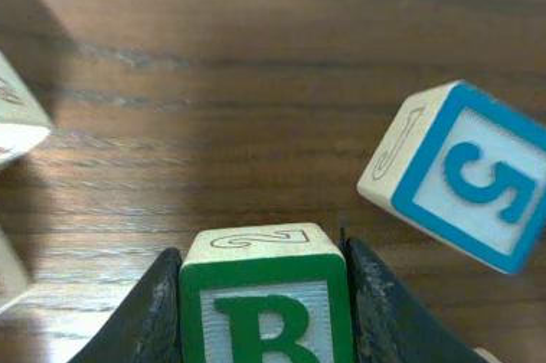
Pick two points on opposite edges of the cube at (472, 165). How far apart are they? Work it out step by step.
Actual size ≈ 3.0 cm
Edge pixels: (434, 235), (505, 107)
Size in the image = √((505 − 434)² + (235 − 107)²) = 146 px
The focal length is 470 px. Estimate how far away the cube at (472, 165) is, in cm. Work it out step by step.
Distance from the camera = focal length × actual size / size in the image = 470 × 3.0 / 146 = 9.7 cm
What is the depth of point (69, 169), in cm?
12.6
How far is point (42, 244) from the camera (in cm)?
12.4
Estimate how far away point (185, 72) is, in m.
0.13
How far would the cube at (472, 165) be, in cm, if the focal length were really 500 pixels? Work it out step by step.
Distance from the camera = focal length × actual size / size in the image = 500 × 3.0 / 146 = 10.3 cm
